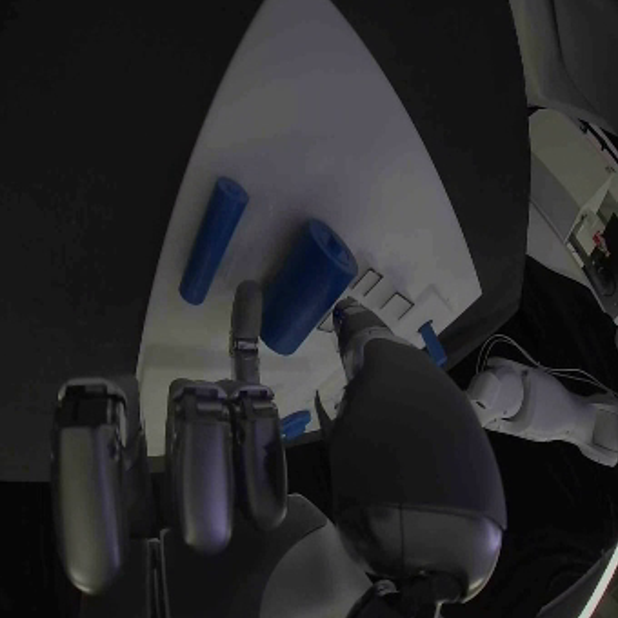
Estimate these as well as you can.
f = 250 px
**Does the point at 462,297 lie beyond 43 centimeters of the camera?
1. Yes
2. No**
2.

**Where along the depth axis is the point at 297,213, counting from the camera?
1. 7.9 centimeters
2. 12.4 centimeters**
2.

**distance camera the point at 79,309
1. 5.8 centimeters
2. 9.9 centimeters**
2.

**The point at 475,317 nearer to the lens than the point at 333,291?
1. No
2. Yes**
1.

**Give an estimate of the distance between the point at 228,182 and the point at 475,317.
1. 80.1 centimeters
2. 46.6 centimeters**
2.

